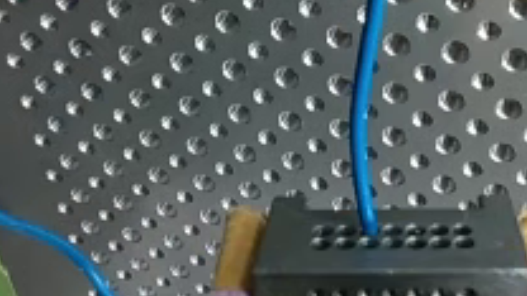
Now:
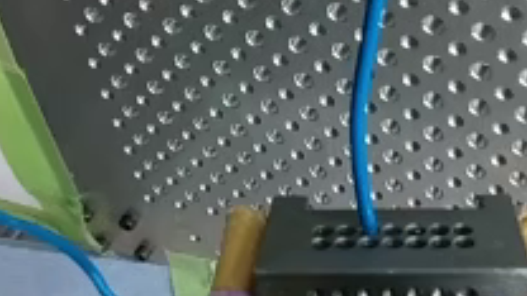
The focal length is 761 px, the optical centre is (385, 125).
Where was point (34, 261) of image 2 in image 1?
out of view
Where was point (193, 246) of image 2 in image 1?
out of view
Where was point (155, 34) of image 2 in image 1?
[154, 247]
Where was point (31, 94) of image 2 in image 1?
[11, 290]
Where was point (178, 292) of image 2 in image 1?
out of view
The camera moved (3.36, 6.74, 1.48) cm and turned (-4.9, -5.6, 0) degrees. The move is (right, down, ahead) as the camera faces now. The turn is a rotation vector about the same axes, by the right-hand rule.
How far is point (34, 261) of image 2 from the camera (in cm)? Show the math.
Match in image 1: out of view, so can't triangulate
Depth ≈ 50.9 cm
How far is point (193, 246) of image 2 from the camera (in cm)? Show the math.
Match in image 1: out of view, so can't triangulate
Depth ≈ 46.7 cm
